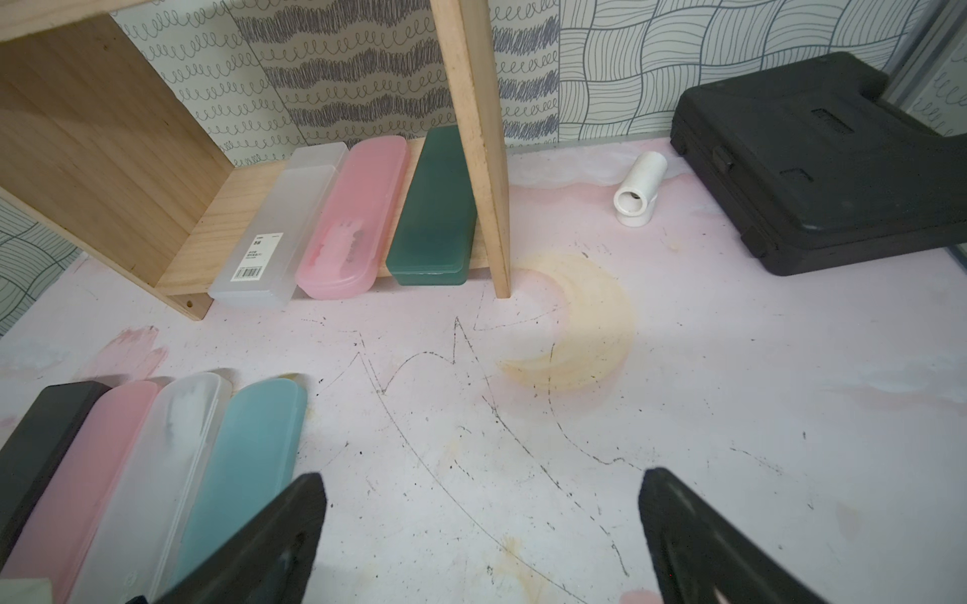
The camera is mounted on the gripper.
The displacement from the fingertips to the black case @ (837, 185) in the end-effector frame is 30 cm to the right, 4 cm up and 23 cm forward.
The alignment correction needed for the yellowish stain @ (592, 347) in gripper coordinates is 10 cm to the right and 9 cm down.
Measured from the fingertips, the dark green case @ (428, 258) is 21 cm away.
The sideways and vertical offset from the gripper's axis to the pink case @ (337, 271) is 13 cm to the left and 3 cm down.
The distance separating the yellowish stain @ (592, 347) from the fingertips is 24 cm.
